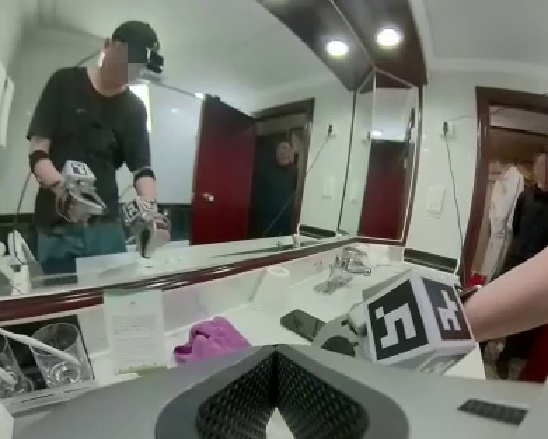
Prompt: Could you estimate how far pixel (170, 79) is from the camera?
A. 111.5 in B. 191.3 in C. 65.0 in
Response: C. 65.0 in

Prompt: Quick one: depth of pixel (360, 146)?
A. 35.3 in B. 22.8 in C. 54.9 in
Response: C. 54.9 in

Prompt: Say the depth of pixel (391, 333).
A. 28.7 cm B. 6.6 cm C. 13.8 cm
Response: C. 13.8 cm

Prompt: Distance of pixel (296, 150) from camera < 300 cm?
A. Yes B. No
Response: A. Yes

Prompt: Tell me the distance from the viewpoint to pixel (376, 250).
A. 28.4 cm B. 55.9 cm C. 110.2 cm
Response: C. 110.2 cm

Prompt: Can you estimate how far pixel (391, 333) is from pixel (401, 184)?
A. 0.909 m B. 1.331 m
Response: B. 1.331 m

